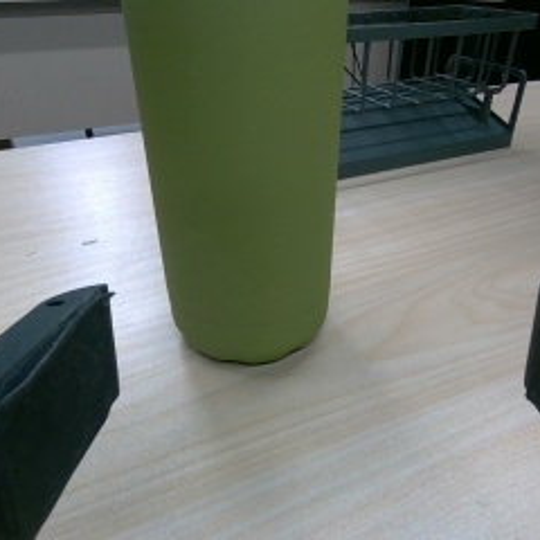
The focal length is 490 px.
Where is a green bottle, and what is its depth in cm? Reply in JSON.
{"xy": [235, 59], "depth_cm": 13.7}
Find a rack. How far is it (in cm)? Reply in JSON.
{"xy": [421, 133], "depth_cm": 40.0}
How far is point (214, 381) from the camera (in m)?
0.20
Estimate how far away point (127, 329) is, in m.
0.22
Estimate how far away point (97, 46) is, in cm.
138.1
